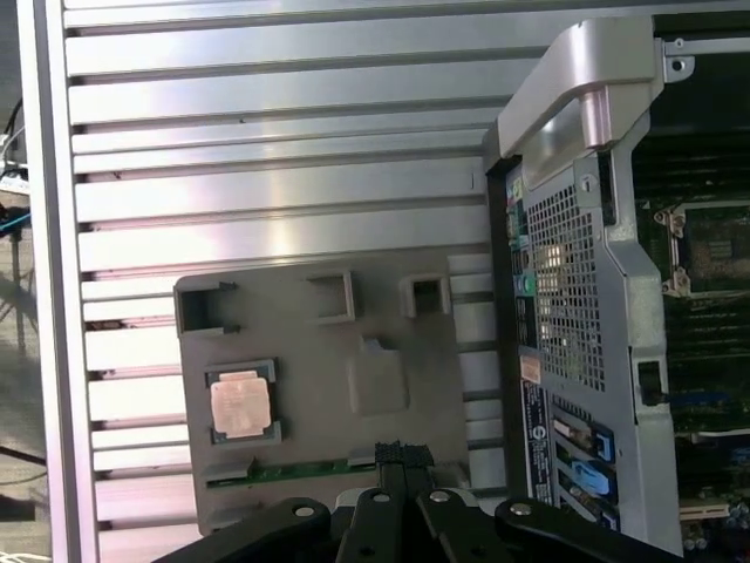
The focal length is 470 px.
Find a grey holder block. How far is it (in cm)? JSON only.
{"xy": [379, 392], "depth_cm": 22.8}
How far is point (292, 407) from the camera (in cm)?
36.4
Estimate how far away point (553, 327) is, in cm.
29.2
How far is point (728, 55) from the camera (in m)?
0.216
